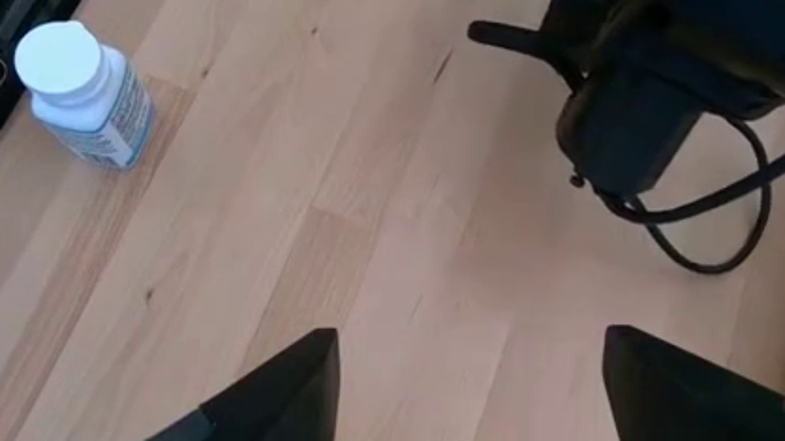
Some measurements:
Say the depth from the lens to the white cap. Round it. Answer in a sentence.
Seen from the camera, the white cap lies at a depth of 30 centimetres.
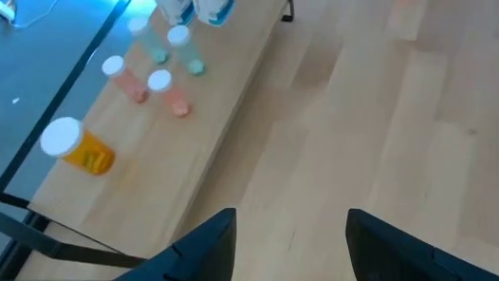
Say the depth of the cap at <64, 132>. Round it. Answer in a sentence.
Seen from the camera, the cap at <64, 132> lies at a depth of 32 centimetres.
